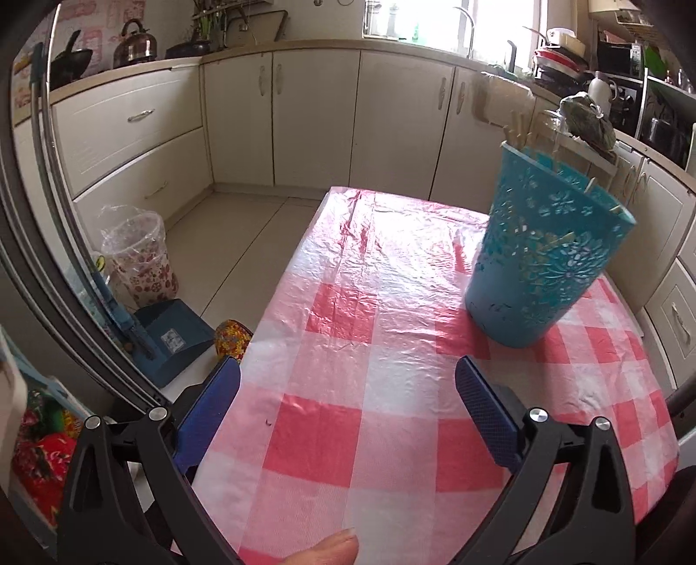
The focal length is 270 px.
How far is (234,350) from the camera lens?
566mm

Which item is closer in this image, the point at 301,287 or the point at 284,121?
the point at 301,287

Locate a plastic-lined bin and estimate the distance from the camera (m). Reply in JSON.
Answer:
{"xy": [139, 257], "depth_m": 0.587}

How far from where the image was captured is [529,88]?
674 mm

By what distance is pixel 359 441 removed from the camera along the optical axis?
0.151 metres

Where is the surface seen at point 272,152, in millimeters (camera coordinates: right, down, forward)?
(-343, -614, 1127)

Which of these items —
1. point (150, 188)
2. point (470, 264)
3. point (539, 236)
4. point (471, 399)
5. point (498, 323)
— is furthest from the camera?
point (150, 188)

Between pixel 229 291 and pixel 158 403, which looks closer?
pixel 158 403

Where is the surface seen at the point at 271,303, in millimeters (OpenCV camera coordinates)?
(-64, 18, 226)

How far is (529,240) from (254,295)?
814 millimetres

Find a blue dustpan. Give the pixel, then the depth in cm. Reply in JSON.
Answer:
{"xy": [173, 334], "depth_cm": 66.4}

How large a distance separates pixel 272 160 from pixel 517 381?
4.196ft

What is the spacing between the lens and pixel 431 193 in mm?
1161

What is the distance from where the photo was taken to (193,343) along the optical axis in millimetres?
650

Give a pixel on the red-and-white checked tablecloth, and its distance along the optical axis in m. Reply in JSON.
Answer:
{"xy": [348, 326], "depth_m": 0.222}

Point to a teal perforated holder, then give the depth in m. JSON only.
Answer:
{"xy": [545, 257], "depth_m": 0.150}

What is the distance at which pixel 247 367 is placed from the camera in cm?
18.0

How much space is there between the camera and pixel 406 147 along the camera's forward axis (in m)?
1.033

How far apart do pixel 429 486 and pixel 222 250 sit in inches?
41.44

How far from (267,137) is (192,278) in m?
0.716

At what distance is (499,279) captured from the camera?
0.643ft
